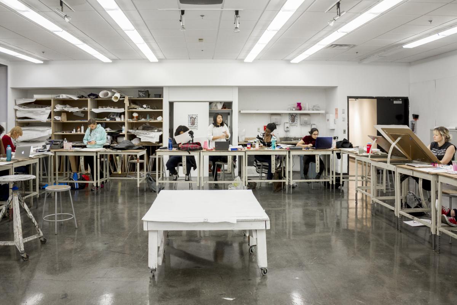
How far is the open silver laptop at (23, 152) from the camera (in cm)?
519.5
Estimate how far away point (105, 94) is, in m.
8.781
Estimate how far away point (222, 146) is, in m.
6.453
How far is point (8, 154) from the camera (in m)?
4.906
